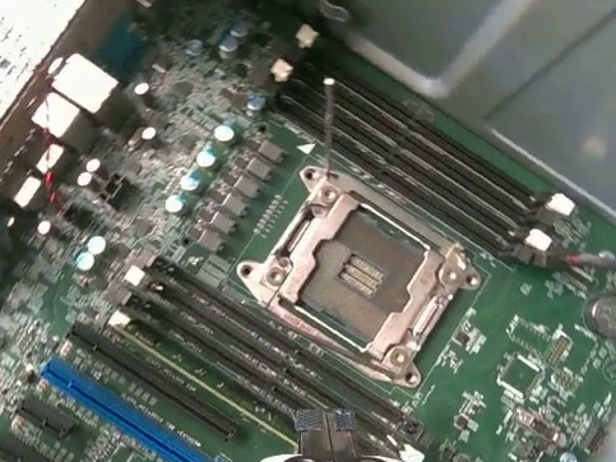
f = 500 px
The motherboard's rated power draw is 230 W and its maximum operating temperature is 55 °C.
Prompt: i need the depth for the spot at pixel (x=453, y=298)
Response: roughly 24.7 centimetres

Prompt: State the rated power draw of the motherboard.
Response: The motherboard's rated power draw is 230 W.

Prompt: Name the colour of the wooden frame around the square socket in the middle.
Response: The frame is silvery, but it's metal, not wood.

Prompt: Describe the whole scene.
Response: A green computer motherboard sits at an angle, with a metal-framed processor socket near the middle and long black slots on both sides of it. A bright blue slot runs along the lower left, and plain grey metal panels are at the upper right. The dark tips of a gripper reach in from the bottom edge.

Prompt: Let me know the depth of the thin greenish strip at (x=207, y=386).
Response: roughly 23.4 centimetres

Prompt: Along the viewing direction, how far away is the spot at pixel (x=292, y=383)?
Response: roughly 23.5 centimetres

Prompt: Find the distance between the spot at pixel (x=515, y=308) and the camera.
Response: roughly 24.9 centimetres

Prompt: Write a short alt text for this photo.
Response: A gripper hovers over a green motherboard with an uncovered processor socket.

